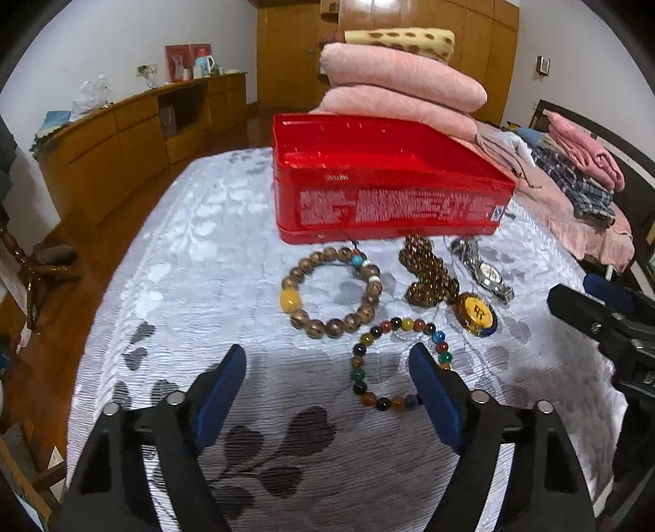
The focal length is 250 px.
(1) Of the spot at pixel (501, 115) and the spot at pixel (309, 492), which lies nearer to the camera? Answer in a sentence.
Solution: Comparing how far the spot at pixel (501, 115) and the spot at pixel (309, 492) are from the camera, the nearer is the spot at pixel (309, 492).
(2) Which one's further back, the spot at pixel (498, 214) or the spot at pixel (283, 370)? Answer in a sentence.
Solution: When the spot at pixel (498, 214) and the spot at pixel (283, 370) are compared by camera distance, the farther is the spot at pixel (498, 214).
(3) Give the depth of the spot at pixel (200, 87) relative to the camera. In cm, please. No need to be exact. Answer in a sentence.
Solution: Looking through the camera, the spot at pixel (200, 87) is about 143 cm away.
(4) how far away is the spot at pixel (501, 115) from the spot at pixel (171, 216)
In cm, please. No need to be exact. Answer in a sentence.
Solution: The distance from the spot at pixel (171, 216) to the spot at pixel (501, 115) is 382 cm.
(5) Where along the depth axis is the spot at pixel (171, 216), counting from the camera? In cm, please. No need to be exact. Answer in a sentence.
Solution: Measured from the camera, the spot at pixel (171, 216) is 23 cm away.
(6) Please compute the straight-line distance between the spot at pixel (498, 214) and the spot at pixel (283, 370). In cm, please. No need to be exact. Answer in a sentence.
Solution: The actual distance between the spot at pixel (498, 214) and the spot at pixel (283, 370) is close to 26 cm.
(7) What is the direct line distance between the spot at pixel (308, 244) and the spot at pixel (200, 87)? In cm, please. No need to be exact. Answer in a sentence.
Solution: The real-world distance between the spot at pixel (308, 244) and the spot at pixel (200, 87) is approximately 224 cm.
